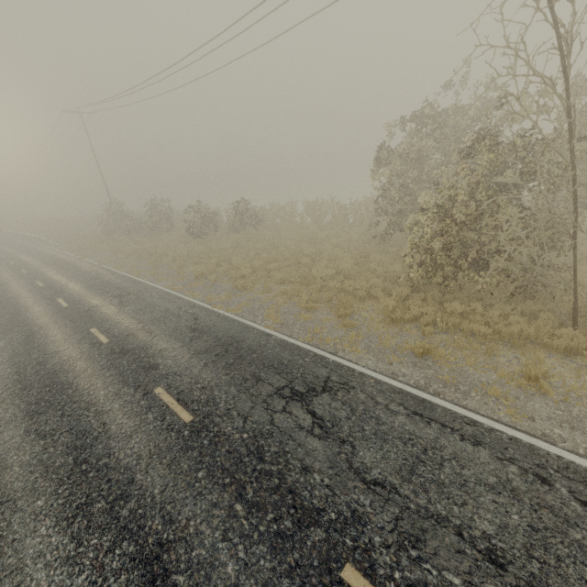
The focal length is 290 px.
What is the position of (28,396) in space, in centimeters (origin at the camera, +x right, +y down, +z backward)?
(-748, 292, -830)

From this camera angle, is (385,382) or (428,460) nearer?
(428,460)

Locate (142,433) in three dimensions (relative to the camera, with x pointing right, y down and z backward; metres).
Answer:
(-3.32, 3.08, -6.46)

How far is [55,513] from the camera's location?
519 centimetres

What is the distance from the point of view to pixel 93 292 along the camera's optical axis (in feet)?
50.9

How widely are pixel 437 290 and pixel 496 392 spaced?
4572 millimetres

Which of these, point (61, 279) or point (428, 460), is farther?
point (61, 279)

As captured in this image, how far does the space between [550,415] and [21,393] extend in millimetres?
13245

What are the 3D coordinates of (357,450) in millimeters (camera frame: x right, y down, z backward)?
(1170, 2887, -5387)

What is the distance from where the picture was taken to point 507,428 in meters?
5.47

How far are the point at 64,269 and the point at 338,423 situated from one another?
2330 cm

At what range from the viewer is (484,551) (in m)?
3.86

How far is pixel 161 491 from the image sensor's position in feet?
17.1

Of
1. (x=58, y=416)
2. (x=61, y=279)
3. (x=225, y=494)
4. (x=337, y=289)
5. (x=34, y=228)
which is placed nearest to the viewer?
(x=225, y=494)

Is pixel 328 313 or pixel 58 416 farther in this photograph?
pixel 328 313

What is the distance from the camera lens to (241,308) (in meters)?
11.9

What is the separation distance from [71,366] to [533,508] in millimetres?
11681

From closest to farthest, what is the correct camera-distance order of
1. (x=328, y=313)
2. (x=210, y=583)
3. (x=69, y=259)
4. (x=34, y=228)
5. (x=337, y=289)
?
(x=210, y=583) < (x=328, y=313) < (x=337, y=289) < (x=69, y=259) < (x=34, y=228)

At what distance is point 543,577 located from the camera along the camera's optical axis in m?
3.57

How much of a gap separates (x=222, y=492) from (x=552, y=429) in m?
6.13

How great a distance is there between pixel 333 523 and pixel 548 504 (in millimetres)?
3134

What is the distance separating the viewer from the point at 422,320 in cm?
898
